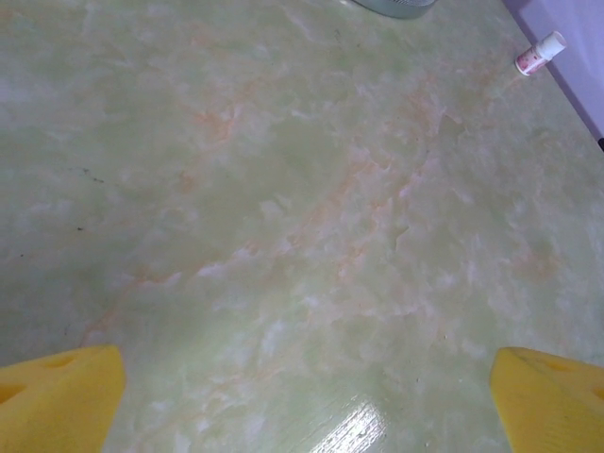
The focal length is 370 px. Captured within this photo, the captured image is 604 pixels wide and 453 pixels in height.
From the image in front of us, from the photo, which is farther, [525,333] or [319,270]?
[525,333]

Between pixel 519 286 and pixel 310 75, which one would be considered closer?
pixel 310 75

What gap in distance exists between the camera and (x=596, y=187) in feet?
1.54

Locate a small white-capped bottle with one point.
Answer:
(540, 53)

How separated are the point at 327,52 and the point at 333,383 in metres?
0.27

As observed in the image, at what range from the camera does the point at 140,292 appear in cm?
19.8

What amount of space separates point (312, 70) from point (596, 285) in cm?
37.1

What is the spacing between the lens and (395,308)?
26.7cm

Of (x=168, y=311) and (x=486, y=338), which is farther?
(x=486, y=338)

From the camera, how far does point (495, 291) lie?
31.9 centimetres

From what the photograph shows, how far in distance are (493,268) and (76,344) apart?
0.32 m

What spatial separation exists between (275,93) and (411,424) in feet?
0.83

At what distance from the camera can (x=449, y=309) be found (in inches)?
11.39

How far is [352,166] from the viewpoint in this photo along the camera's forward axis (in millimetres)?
296

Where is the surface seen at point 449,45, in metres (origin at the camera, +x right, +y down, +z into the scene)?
(0.173, -0.211, 0.430)

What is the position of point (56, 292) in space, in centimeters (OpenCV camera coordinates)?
(-12.1, 3.2, 18.1)

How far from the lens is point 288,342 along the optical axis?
22.4 centimetres

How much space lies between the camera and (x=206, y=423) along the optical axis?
190 mm
